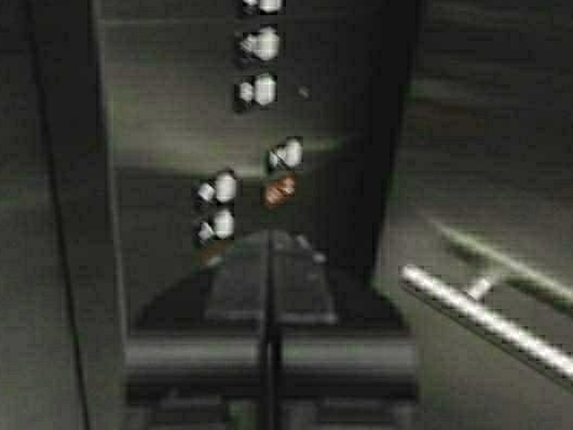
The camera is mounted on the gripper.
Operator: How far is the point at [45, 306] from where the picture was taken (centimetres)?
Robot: 59.1
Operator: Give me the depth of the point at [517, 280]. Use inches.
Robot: 25.2
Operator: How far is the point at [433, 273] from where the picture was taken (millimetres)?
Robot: 708
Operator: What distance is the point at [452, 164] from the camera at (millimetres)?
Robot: 647
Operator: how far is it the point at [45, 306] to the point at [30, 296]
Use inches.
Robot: 0.8
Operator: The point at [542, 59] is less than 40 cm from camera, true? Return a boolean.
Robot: false
